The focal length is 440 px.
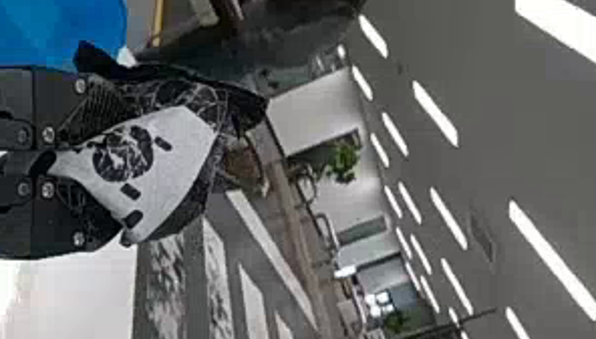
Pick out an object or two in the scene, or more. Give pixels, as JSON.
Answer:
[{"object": "crumpled packet", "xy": [164, 168]}]

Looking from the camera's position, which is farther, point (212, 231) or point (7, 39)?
point (212, 231)

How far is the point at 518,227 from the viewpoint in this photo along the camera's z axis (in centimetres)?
475.5

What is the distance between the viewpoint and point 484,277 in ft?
22.050

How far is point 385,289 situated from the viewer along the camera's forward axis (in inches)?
400.78

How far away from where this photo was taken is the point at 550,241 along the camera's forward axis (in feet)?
13.807

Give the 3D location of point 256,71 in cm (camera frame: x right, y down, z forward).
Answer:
(-15.2, -35.5, 157.3)

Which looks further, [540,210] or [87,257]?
[540,210]

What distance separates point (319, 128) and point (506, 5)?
21.423 feet

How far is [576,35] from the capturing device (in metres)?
2.652

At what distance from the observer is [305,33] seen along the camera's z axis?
147.5 cm

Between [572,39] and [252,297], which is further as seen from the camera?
[252,297]

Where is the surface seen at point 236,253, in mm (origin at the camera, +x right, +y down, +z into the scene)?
(-570, 763, 3995)

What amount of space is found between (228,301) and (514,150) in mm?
2943

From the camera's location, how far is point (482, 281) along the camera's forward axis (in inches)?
270.09

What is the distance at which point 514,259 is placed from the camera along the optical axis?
5.293m

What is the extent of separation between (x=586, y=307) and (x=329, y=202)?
20.701ft

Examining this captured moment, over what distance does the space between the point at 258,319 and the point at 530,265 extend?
309.5 centimetres
